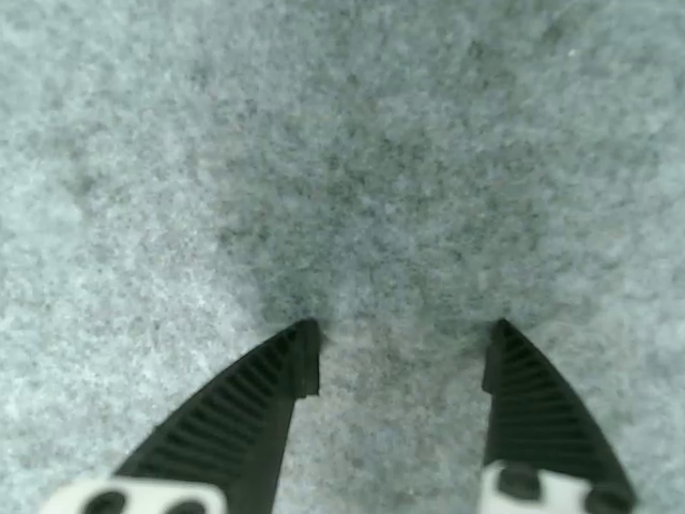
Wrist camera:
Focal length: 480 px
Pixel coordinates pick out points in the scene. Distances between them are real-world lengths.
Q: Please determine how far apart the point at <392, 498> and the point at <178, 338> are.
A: 7.3 cm.
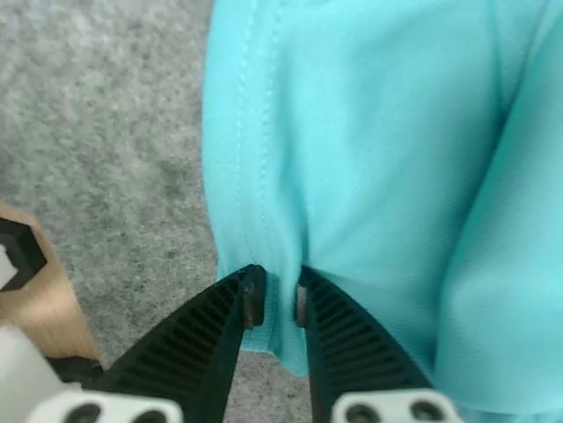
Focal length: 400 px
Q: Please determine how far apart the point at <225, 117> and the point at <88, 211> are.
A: 4.8 cm.
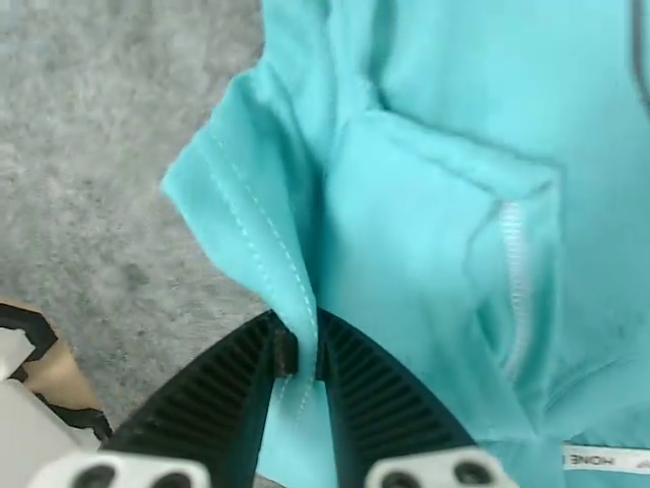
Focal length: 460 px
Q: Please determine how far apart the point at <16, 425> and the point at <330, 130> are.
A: 13.9 cm.
